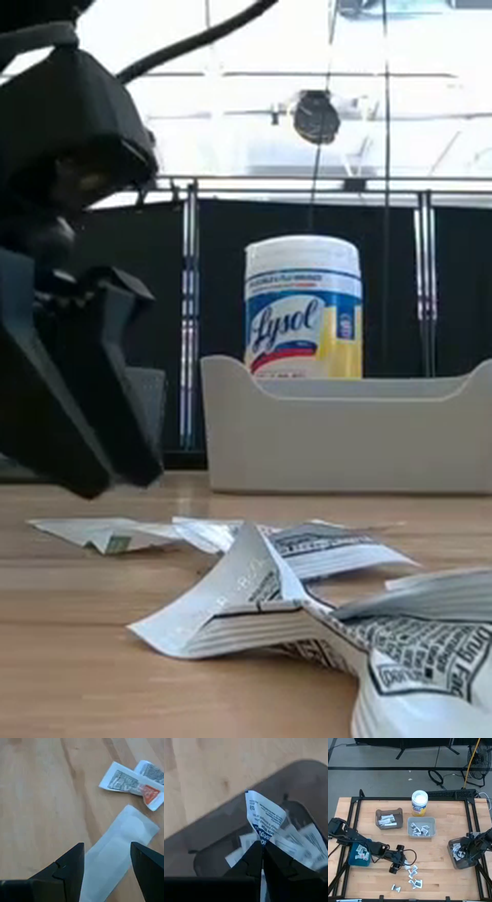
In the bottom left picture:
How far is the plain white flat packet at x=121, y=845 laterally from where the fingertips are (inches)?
From here, 0.6 in to the right.

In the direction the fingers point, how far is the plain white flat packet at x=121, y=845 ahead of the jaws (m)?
Roughly 0.014 m ahead of the tips.

